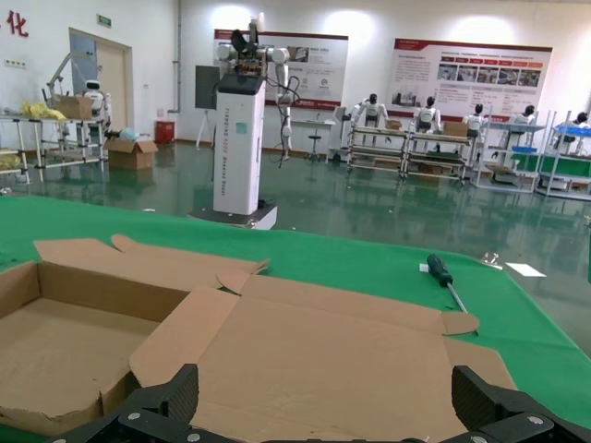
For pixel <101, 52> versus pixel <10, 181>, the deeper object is pixel <101, 52>.
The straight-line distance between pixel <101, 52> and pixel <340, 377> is 22.0 feet.
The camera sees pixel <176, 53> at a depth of 22.0 feet.
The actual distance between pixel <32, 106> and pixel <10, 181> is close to 3.0 feet.
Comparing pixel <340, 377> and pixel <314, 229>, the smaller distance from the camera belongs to pixel <340, 377>.
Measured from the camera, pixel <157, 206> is 11.7 feet away.
